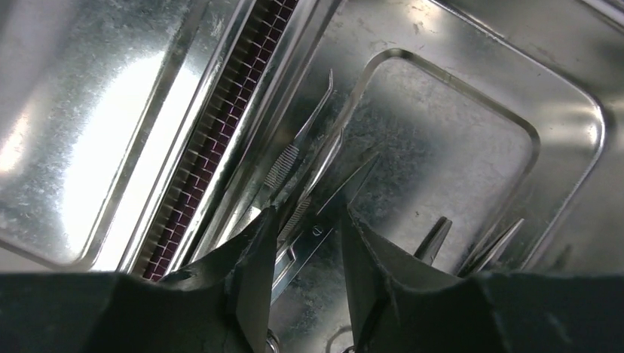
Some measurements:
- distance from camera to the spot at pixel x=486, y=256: 16.5 cm
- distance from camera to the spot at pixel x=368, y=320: 7.6 cm
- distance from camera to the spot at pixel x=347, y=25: 14.9 cm
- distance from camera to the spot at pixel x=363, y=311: 8.4 cm
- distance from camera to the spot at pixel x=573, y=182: 16.1 cm
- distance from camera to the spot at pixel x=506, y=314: 3.1 cm
